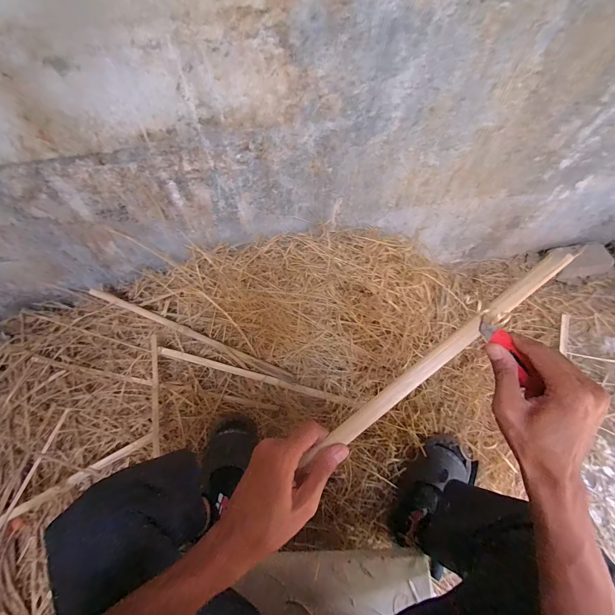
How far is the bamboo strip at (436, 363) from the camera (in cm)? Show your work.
Endpoints: (301, 467), (569, 247)
Physical size: about 36.5 cm
Size in pixels = sqrt((569 - 301)^2 + (467 - 247)^2) = 347 px
Focal length: about 310 px
Distance from the camera = focal length * physical size / size in pixels = 310 * 36.5 / 347 = 32.6 cm
